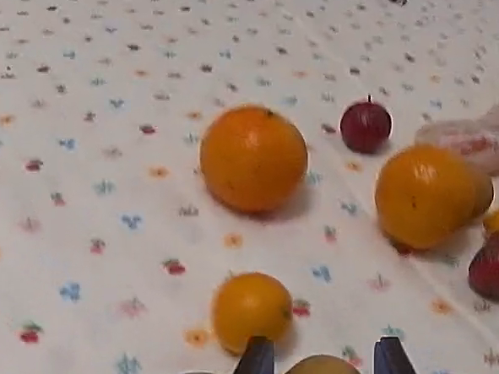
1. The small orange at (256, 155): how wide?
4.1 cm.
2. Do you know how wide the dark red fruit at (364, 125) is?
2.5 cm.
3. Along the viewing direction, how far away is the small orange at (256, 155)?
23.0 cm.
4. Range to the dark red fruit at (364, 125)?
29.3 cm.
